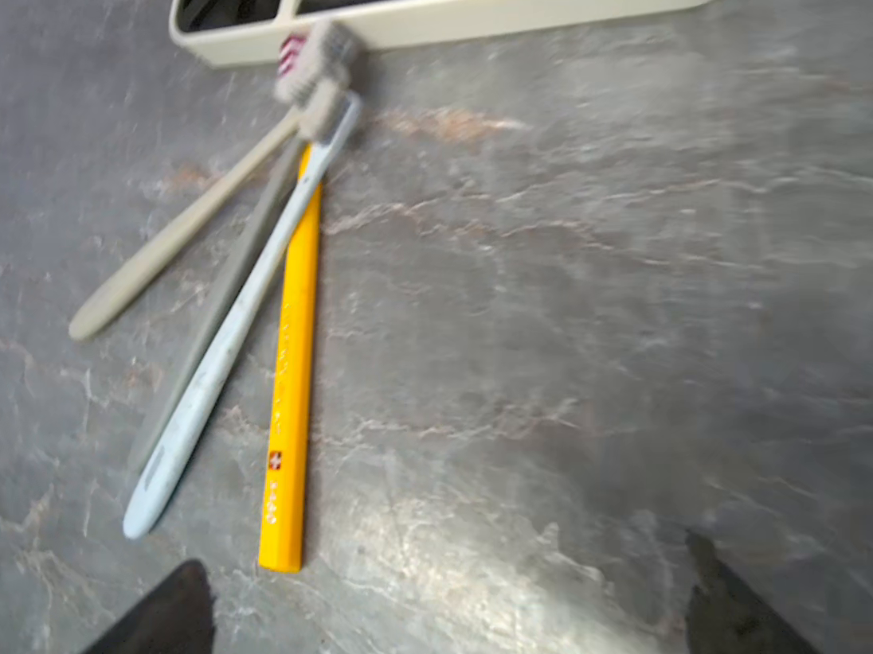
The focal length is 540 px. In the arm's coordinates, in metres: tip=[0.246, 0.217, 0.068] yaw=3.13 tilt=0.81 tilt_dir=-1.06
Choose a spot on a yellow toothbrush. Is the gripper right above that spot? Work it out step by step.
Yellow toothbrush: at (279, 554)
Spot straight below the gripper: (548, 537)
Offset right in the picture ≈ -0.087 m
Offset up in the picture ≈ -0.012 m
Picture right, in the arm's axes = (cos(yaw), sin(yaw)) = (cos(3.13), sin(3.13)) = (-1.000, 0.012)
Picture up, in the arm's axes = (-sin(yaw), cos(yaw)) = (-0.012, -1.000)
Move = offset right × picture right + offset up × picture up = -0.087 × (-1.000, 0.012) + (-0.012) × (-0.012, -1.000) = (0.087, 0.011) m
Target = tip + move = (0.246, 0.217) + (0.087, 0.011) = (0.333, 0.228) m
Length of the move = √(0.087² + 0.011²) = 0.088 m
Lined up (within 0.02 m)? 0.088 ≥ 0.02, so no
